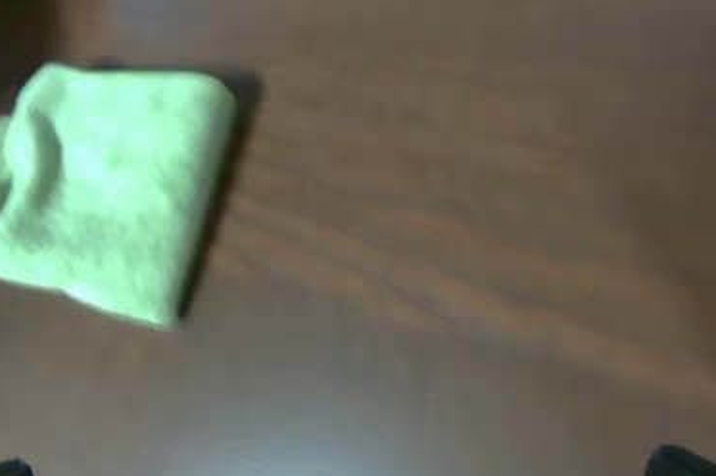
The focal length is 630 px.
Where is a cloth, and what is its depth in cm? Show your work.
Location: (70, 214)
Edge pixels: (43, 286), (103, 74)
Apparent size = sqrt((103 - 43)**2 + (286 - 74)**2) = 220 px
Physical size ~ 12.1 cm
Depth = focal length * physical size / apparent size = 630 * 12.1 / 220 = 34.6 cm
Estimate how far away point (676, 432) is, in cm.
22.5
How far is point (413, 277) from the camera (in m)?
0.279
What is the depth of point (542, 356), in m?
0.249
